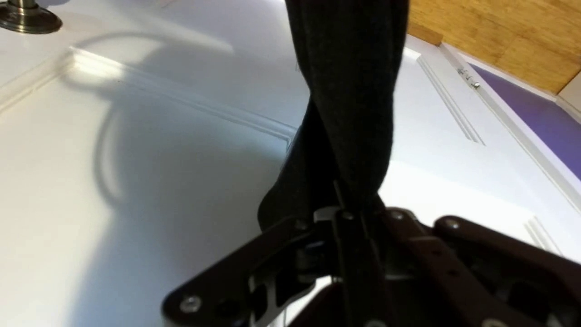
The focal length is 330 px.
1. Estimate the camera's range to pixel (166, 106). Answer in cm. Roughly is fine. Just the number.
40
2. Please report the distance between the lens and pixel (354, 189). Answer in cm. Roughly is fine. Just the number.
14
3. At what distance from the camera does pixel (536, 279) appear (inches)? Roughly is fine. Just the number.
4
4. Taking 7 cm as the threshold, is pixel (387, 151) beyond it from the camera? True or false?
true
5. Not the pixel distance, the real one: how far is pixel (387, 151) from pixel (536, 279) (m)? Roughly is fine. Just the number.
0.06
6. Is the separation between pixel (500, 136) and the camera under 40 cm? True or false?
false
